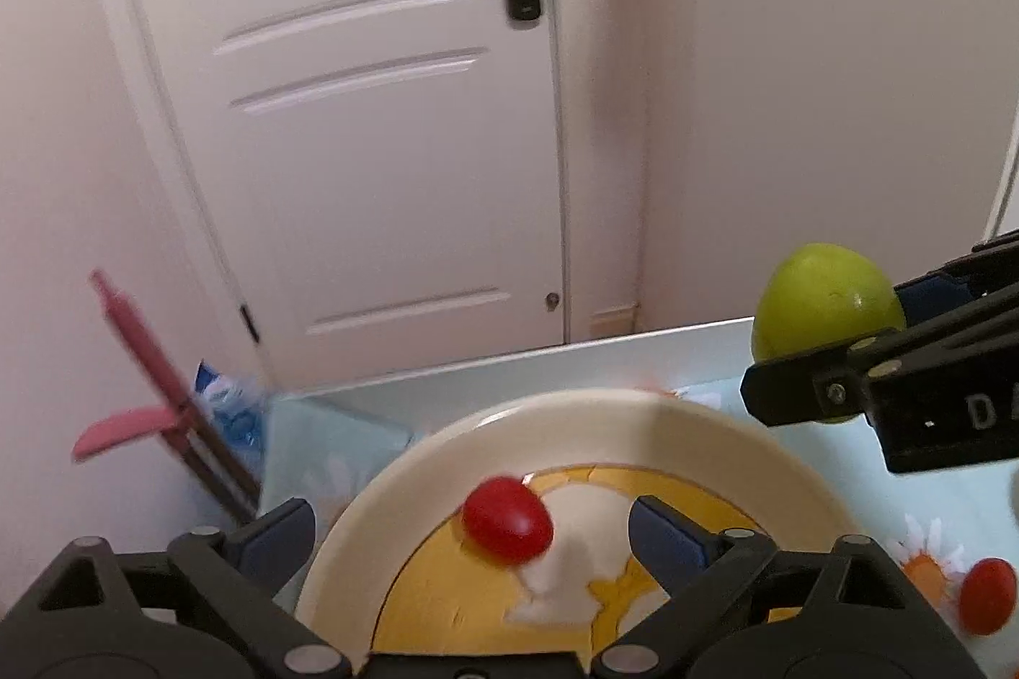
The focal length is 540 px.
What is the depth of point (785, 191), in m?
0.61
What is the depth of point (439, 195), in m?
1.06
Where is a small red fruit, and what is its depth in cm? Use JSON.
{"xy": [507, 520], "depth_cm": 18.7}
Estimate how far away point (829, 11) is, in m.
0.39
